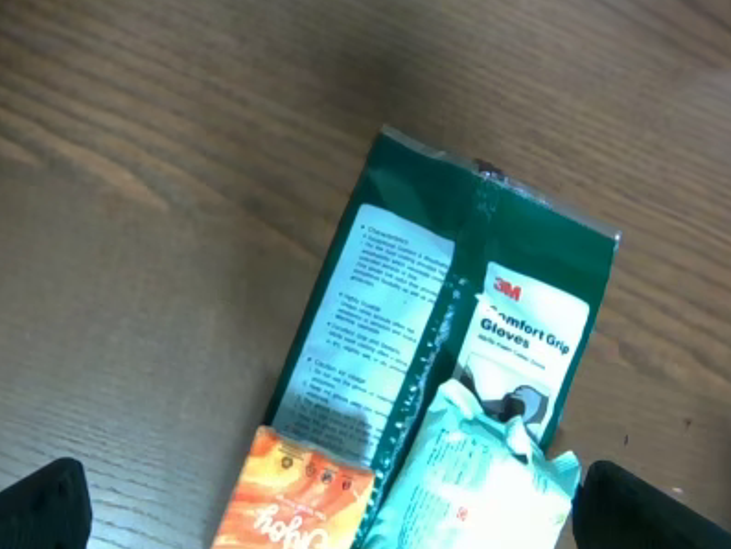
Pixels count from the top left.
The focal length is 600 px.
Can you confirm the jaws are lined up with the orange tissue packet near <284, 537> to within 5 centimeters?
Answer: no
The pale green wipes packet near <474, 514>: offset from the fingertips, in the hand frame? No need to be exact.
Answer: Move the gripper 6 centimeters right, 12 centimeters down and 11 centimeters forward.
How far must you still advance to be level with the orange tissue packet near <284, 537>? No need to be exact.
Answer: 9 centimeters in the pointing direction.
